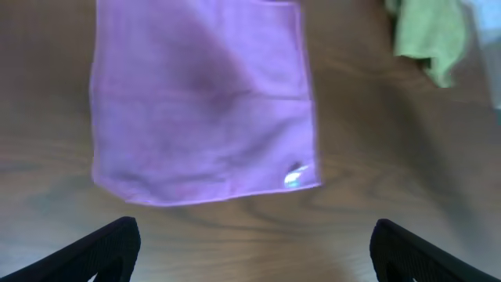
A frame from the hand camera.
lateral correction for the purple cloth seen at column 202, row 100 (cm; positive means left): 6
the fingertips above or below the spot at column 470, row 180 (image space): below
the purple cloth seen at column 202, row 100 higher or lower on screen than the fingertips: higher
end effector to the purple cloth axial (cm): 25
